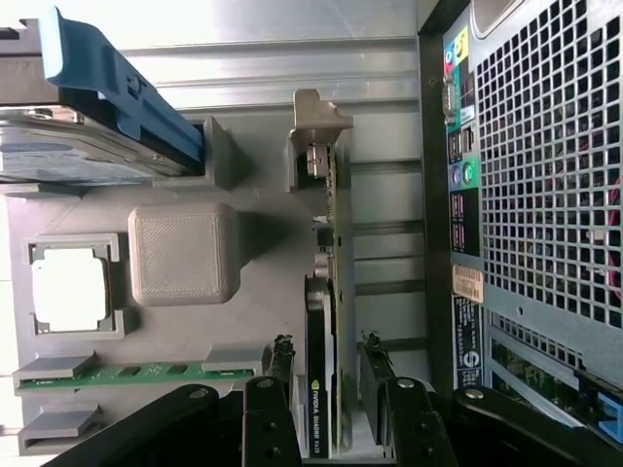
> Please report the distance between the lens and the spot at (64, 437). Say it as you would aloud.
nine inches
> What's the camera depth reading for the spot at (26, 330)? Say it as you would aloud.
nine inches
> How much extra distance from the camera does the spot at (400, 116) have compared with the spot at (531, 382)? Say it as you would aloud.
three inches
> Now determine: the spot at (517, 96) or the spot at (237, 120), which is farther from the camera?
the spot at (237, 120)
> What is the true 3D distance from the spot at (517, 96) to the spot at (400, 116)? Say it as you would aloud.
four inches
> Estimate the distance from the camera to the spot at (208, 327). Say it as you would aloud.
ten inches
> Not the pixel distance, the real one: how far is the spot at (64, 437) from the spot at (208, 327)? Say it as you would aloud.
four inches
